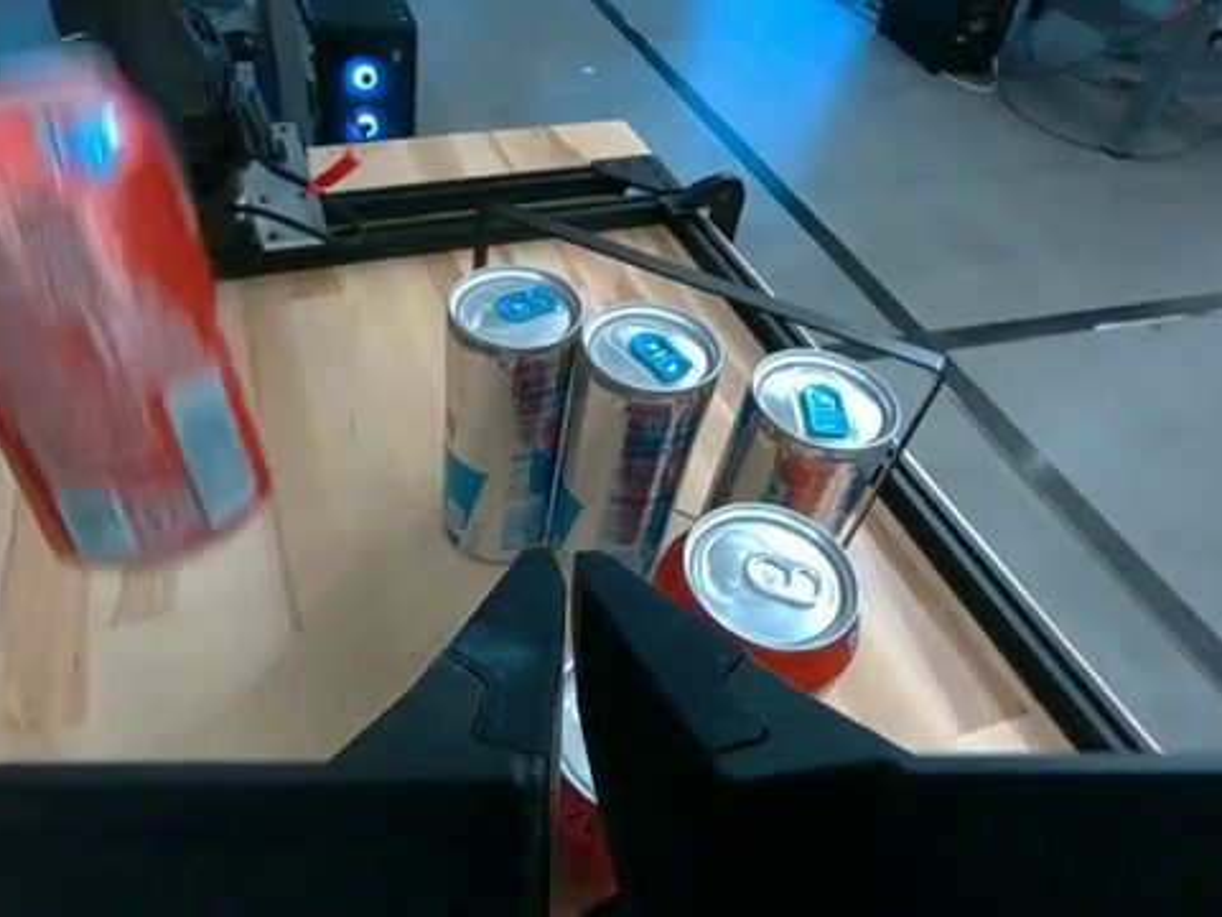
If you ran np.fliplr on the photo, which side would the blue-topped can @ x=818, y=421 appear on, right or left?
(A) right
(B) left
-> B
In a horizontally flipped copy of this photo, which side would the orange can @ x=754, y=569 be on compared with the red can @ x=36, y=207, left or right?
(A) left
(B) right
-> A
With a depth crop keeping only points farther than some threshold, which of the blue-topped can @ x=818, y=421 or the red can @ x=36, y=207 could be kept while the other is removed?
(A) the blue-topped can
(B) the red can
-> A
If someone looked at this image through the back of the sheet, on which side of the blue-and-silver can @ x=512, y=304 would they see the orange can @ x=754, y=569, right or left?
(A) right
(B) left
-> B
To bring the blue-topped can @ x=818, y=421 toward the red can @ x=36, y=207, should the gripper drag it rightward in the image?
(A) yes
(B) no
-> B
